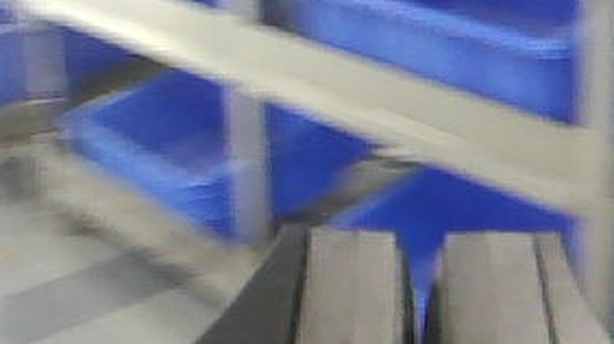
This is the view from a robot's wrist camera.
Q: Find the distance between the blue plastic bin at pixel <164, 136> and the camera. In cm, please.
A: roughly 222.4 cm
